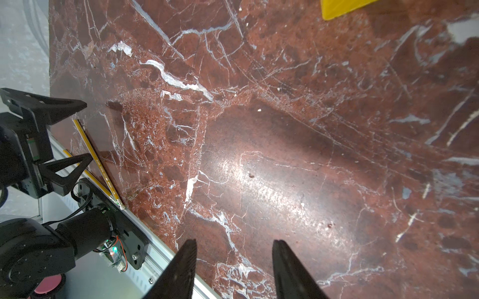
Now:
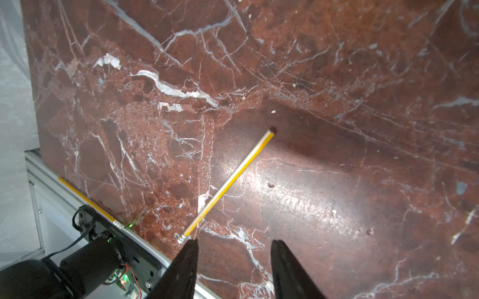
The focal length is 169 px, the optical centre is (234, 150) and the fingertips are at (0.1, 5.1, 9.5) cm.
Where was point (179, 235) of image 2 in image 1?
[167, 213]
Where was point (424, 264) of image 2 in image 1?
[373, 258]
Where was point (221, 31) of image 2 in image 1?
[222, 34]
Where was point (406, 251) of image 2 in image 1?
[359, 245]
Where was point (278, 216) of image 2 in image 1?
[255, 204]
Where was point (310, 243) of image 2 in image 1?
[280, 231]
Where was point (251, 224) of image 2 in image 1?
[231, 210]
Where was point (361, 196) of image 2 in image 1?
[326, 193]
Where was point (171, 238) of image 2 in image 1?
[160, 216]
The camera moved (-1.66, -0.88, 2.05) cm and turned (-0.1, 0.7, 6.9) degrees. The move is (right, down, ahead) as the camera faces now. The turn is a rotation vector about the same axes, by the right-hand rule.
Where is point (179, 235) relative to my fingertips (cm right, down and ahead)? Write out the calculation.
In image 1: (167, 213)
Lens distortion: small, but non-square pixels can throw off triangulation
Depth ≈ 23.6 cm
Right of the camera ≈ -7.7 cm
Down from the camera ≈ 11.1 cm
From the fingertips = (right, down, depth) - fingertips = (-7.7, 11.1, 23.6) - (0.1, 5.1, 9.5) = (-7.8, 6.0, 14.1) cm
Would closing now pinch that exact spot? no
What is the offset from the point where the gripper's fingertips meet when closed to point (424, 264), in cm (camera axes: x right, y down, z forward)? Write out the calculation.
In image 1: (373, 258)
Lens distortion: small
Without the rotation = (373, 258) rotated by (0.1, -0.7, -6.9) degrees = (381, 239)
Disparity in x = 381 - 424 = -43 px
Pixels from centre = 381 - 234 = 147 px
Depth = (focal length * move right - pixels from centre * move ahead) / disparity = (169 * (-1.66) - 147 * 2.05) / (-43) = (-280.54 - 301.35) / (-43) = -581.89 / (-43) = 13.5 cm
Right of the camera ≈ 15.4 cm
Down from the camera ≈ 8.6 cm
From the fingertips = (right, down, depth) - fingertips = (15.4, 8.6, 13.5) - (0.1, 5.1, 9.5) = (15.3, 3.5, 4.0) cm
Would closing now pinch that exact spot? no
